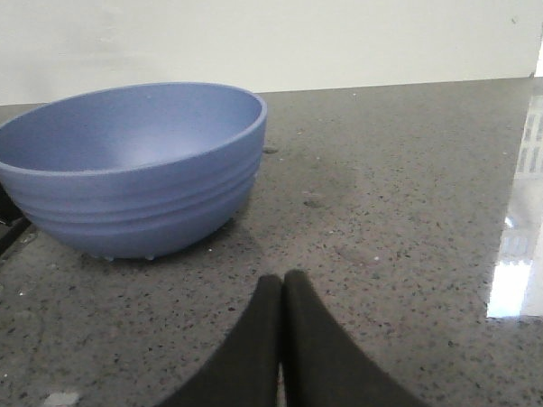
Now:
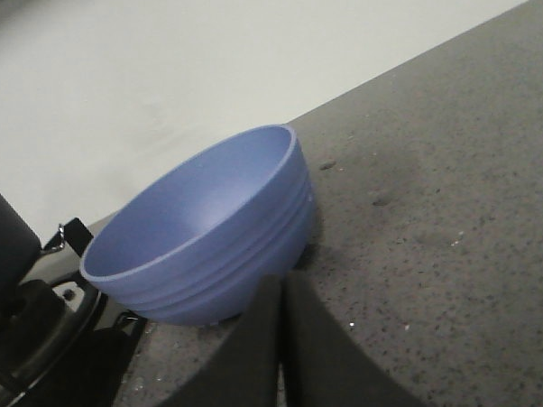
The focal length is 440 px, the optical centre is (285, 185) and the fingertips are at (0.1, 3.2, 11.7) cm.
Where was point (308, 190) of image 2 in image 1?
[257, 167]
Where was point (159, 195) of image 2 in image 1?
[90, 108]
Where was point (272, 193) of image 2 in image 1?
[229, 154]
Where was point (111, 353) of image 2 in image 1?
out of view
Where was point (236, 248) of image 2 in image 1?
[171, 193]
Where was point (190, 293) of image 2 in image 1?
[104, 220]
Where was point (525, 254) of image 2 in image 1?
[427, 297]
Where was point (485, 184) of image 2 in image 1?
[410, 224]
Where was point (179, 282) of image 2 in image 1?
[99, 204]
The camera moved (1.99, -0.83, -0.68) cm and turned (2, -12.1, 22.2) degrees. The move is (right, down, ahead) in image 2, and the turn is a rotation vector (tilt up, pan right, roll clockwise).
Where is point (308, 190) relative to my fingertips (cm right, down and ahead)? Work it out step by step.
Match in image 1: (257, 167)
Lens distortion: small
With the camera's turn undone = (257, 167) rotated by (-2, 12.1, -22.2) degrees = (346, 176)
Shift in x = 346 − 308 = 38 px
Pixels from centre = 346 − 285 = 61 px
Depth = (focal length × move right − pixels from centre × move ahead) / shift = (440 × 1.99 − 61 × (-0.68)) / 38 = (875.6 − (-41.48)) / 38 = 917.08 / 38 = 24.1 cm
Right of the camera = (x − centre x) × depth / focal length = (308 − 285) × 24.1 / 440 = 1.3 cm
Down from the camera = (y − centre y) × depth / focal length = (190 − 185) × 24.1 / 440 = 0.3 cm
Offset = (right, down, depth) − fingertips = (1.3, 0.3, 24.1) − (0.1, 3.2, 11.7) = (1.2, -2.9, 12.4) cm
If I closed now, would that point be between the fingertips? no
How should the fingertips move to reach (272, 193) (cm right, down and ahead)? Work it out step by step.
Match in image 1: (229, 154)
Lens distortion: small
With the camera's turn undone = (229, 154) rotated by (-2, 12.1, -22.2) degrees = (315, 175)
Shift in x = 315 − 272 = 43 px
Pixels from centre = 315 − 285 = 30 px
Depth = (focal length × move right − pixels from centre × move ahead) / shift = (440 × 1.99 − 30 × (-0.68)) / 43 = (875.6 − (-20.4)) / 43 = 896 / 43 = 20.8 cm
Right of the camera = (x − centre x) × depth / focal length = (272 − 285) × 20.8 / 440 = -0.6 cm
Down from the camera = (y − centre y) × depth / focal length = (193 − 185) × 20.8 / 440 = 0.4 cm
Offset = (right, down, depth) − fingertips = (-0.6, 0.4, 20.8) − (0.1, 3.2, 11.7) = (-0.7, -2.8, 9.1) cm
If I closed now, would that point be between the fingertips? no
